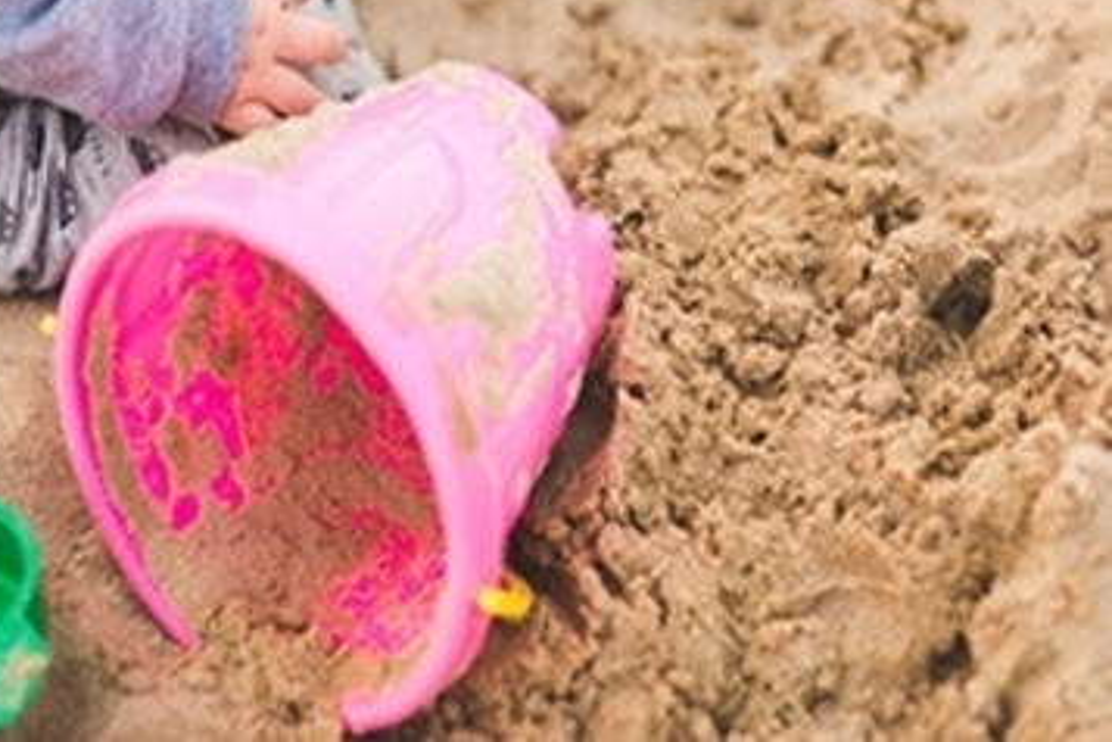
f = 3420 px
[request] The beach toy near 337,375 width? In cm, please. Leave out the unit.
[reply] 19.1
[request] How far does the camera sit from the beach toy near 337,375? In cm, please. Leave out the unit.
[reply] 113.6
